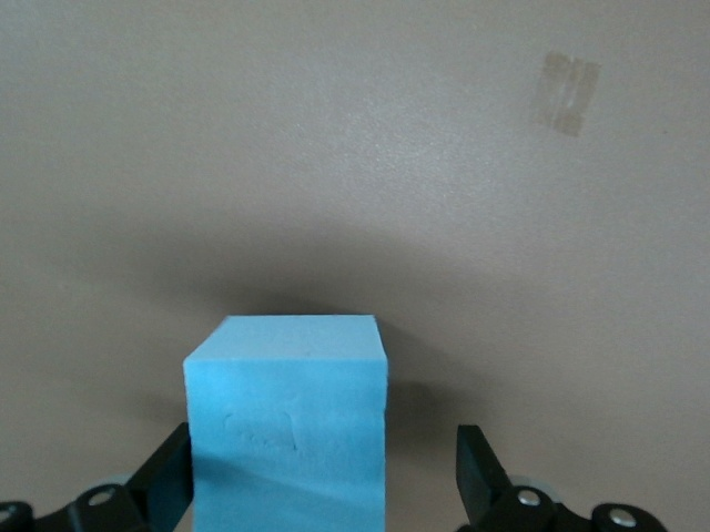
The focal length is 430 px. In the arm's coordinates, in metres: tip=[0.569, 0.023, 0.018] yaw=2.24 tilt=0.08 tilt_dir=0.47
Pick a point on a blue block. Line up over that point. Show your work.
Blue block: at (286, 390)
Where the gripper would land: (331, 433)
Gap right in the image ≈ -0.010 m
Gap up in the image ≈ 0.032 m
Image right, in the arm's axes = (cos(yaw), sin(yaw)) = (cos(2.24), sin(2.24)) = (-0.620, 0.784)
Image up, in the arm's axes = (-sin(yaw), cos(yaw)) = (-0.784, -0.620)
Move = gap right × image right + gap up × image up = -0.010 × (-0.620, 0.784) + 0.032 × (-0.784, -0.620) = (-0.019, -0.028) m
Target = tip + move = (0.569, 0.023) + (-0.019, -0.028) = (0.550, -0.005) m
Distance to move = √((-0.019)² + (-0.028)²) = 0.034 m
Lined up already (within 0.02 m)? 0.034 ≥ 0.02, so no
